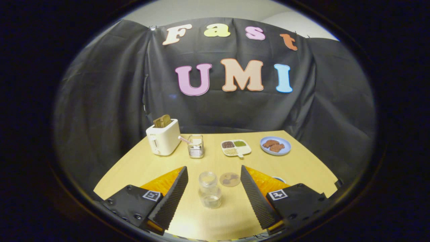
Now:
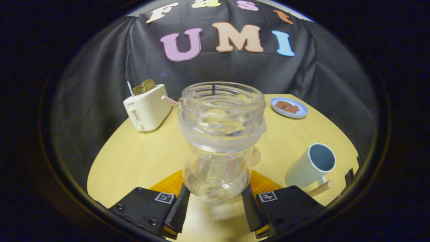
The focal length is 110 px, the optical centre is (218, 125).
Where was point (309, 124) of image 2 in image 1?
[289, 160]
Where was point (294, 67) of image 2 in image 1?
[290, 103]
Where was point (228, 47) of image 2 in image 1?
[233, 87]
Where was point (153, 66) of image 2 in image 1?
[168, 96]
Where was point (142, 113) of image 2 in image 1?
[161, 143]
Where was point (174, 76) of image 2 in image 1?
[186, 108]
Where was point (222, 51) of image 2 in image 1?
[227, 91]
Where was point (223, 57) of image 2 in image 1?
[227, 96]
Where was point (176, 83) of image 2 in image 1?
[187, 115]
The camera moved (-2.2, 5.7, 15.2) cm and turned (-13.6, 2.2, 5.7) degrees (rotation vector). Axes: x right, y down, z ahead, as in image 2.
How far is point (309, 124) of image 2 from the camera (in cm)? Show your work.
In image 1: (289, 160)
Lens distortion: too large to triangulate
Estimated depth ~ 34.1 cm
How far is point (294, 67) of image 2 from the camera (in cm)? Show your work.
In image 1: (290, 103)
Lens distortion: too large to triangulate
Estimated depth ~ 59.5 cm
